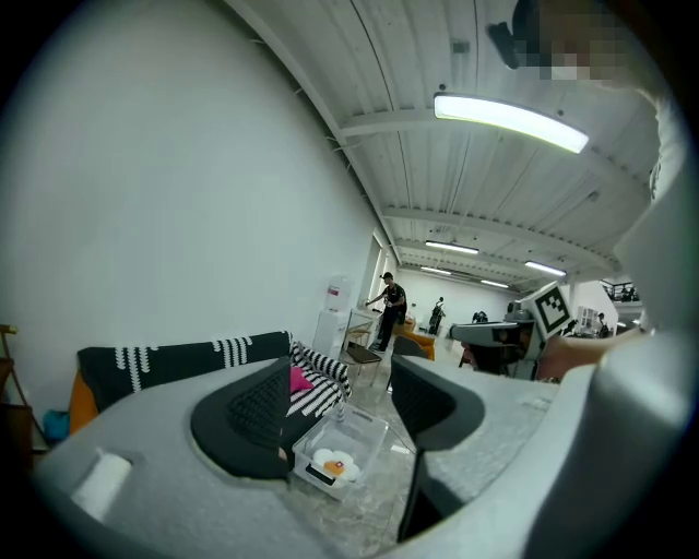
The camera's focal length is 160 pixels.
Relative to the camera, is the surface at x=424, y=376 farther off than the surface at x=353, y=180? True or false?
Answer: False.
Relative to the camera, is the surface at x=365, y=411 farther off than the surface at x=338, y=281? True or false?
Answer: False.
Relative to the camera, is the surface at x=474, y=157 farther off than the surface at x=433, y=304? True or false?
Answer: False.
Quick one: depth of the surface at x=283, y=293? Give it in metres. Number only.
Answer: 1.45
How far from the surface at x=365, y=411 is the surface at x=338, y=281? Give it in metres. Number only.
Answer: 1.56
